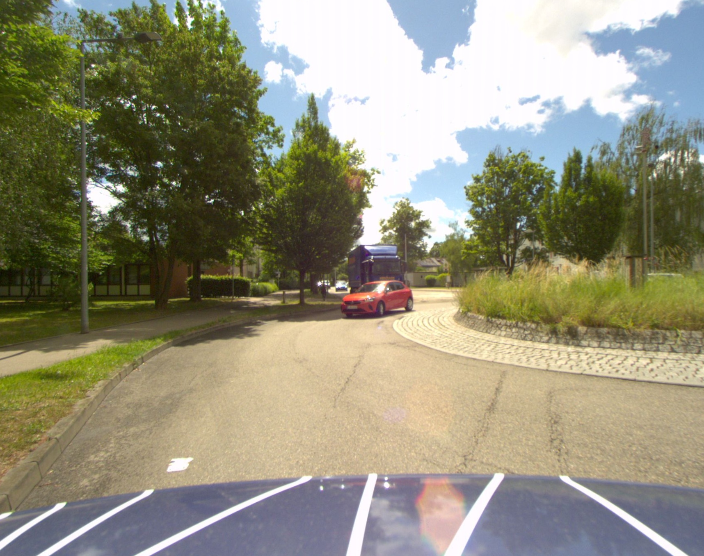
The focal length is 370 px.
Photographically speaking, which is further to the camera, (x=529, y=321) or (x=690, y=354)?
(x=529, y=321)

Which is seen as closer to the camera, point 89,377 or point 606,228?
point 89,377

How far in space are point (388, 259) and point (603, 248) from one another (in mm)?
14327

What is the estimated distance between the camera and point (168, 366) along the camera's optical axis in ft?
26.5

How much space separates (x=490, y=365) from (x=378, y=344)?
351 centimetres

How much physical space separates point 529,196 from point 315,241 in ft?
97.8

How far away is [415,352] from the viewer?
29.4 ft

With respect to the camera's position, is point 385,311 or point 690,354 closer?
point 690,354

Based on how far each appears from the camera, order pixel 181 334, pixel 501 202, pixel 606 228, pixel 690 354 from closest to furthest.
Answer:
pixel 690 354, pixel 181 334, pixel 606 228, pixel 501 202

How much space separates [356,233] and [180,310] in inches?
415

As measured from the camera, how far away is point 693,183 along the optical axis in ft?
94.8

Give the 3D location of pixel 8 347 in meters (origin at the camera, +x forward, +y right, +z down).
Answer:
(9.56, -8.28, 1.70)

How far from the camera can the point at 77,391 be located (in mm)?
5799

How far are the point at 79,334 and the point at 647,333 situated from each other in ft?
47.7

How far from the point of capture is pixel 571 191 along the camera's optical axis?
24922 mm

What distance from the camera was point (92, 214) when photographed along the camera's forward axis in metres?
19.2

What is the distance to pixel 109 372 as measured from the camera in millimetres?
7016

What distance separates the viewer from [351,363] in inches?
305

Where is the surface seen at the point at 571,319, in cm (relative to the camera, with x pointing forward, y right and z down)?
(834, 512, 96)

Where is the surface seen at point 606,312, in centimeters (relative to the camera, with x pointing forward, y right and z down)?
(776, 555, 74)

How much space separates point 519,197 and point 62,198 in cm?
3724

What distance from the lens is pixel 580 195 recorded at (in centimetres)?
2481

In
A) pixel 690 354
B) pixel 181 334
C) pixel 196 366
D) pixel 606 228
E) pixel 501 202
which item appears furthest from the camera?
pixel 501 202
